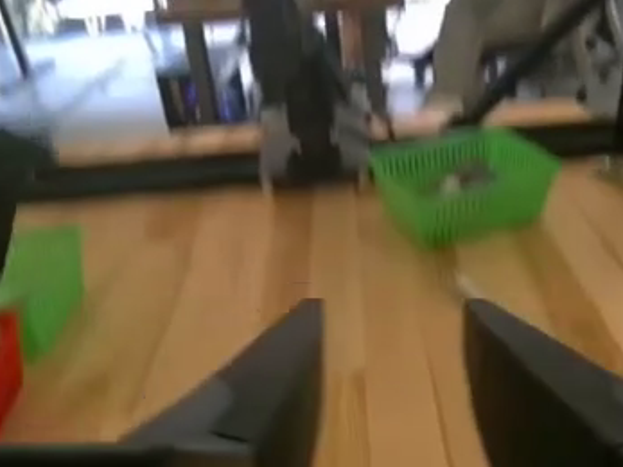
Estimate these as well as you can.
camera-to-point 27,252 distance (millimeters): 526
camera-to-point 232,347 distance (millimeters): 445
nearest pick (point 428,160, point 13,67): point 428,160
